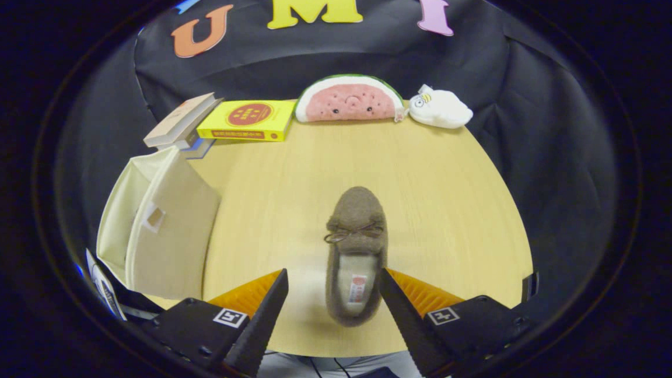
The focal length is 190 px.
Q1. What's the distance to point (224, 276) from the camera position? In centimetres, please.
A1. 23.5 centimetres.

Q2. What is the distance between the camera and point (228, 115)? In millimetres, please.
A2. 445 millimetres.

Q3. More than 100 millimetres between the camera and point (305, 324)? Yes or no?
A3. Yes.

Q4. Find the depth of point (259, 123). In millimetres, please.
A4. 436 millimetres.

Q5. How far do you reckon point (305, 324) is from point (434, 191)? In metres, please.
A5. 0.361 metres.

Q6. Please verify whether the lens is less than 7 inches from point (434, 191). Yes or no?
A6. No.

